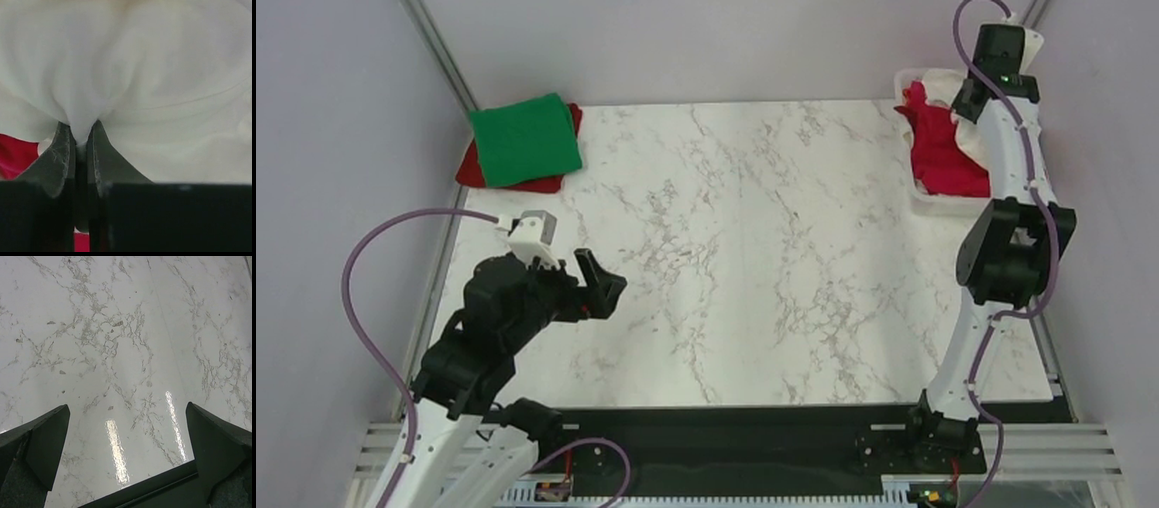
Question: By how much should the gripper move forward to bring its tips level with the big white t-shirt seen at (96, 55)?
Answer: 19 mm.

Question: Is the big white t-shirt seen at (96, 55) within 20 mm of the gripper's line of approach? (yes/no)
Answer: No.

